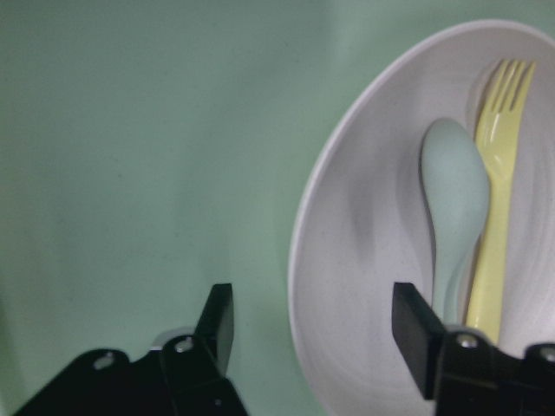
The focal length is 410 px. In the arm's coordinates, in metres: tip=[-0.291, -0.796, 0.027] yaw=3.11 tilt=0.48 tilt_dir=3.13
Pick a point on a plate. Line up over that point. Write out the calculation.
Plate: pixel (362, 234)
Where the gripper would land: (300, 294)
Offset right in the picture ≈ 0.033 m
Offset up in the picture ≈ 0.021 m
Picture right, in the arm's axes = (cos(yaw), sin(yaw)) = (cos(3.11), sin(3.11)) = (-1.000, 0.032)
Picture up, in the arm's axes = (-sin(yaw), cos(yaw)) = (-0.032, -1.000)
Move = offset right × picture right + offset up × picture up = 0.033 × (-1.000, 0.032) + 0.021 × (-0.032, -1.000) = (-0.034, -0.020) m
Target = tip + move = (-0.291, -0.796) + (-0.034, -0.020) = (-0.325, -0.816) m
Length of the move = √((-0.034)² + (-0.020)²) = 0.039 m
Already lined up (within 0.02 m)? 0.039 ≥ 0.02, so no
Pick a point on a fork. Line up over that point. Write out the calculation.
Fork: pixel (498, 127)
Where the gripper would land: (300, 294)
Offset right in the picture ≈ 0.109 m
Offset up in the picture ≈ 0.066 m
Picture right, in the arm's axes = (cos(yaw), sin(yaw)) = (cos(3.11), sin(3.11)) = (-1.000, 0.032)
Picture up, in the arm's axes = (-sin(yaw), cos(yaw)) = (-0.032, -1.000)
Move = offset right × picture right + offset up × picture up = 0.109 × (-1.000, 0.032) + 0.066 × (-0.032, -1.000) = (-0.111, -0.063) m
Target = tip + move = (-0.291, -0.796) + (-0.111, -0.063) = (-0.402, -0.859) m
Length of the move = √((-0.111)² + (-0.063)²) = 0.128 m
Already lined up (within 0.02 m)? 0.128 ≥ 0.02, so no
